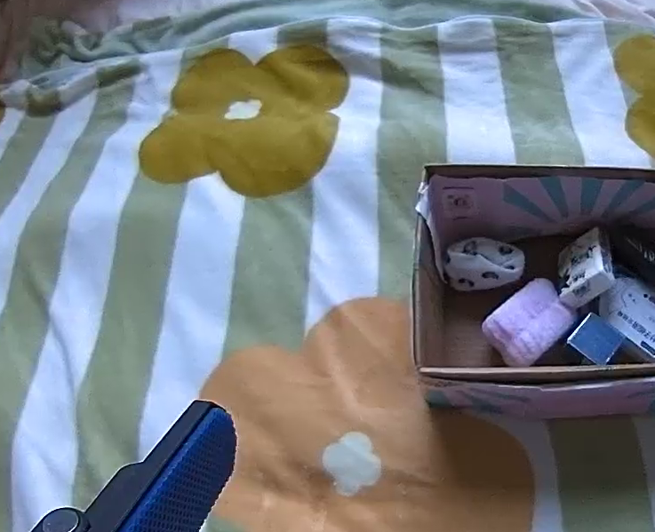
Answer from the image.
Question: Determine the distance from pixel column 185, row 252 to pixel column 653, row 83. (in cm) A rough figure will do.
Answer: Roughly 56 cm.

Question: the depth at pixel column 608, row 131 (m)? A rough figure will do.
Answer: Roughly 0.53 m.

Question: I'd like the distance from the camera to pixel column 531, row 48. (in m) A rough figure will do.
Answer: Roughly 0.61 m.

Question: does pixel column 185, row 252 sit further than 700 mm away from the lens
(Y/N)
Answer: N.

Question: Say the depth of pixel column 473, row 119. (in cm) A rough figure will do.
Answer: Roughly 57 cm.

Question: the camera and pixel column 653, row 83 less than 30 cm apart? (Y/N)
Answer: N.

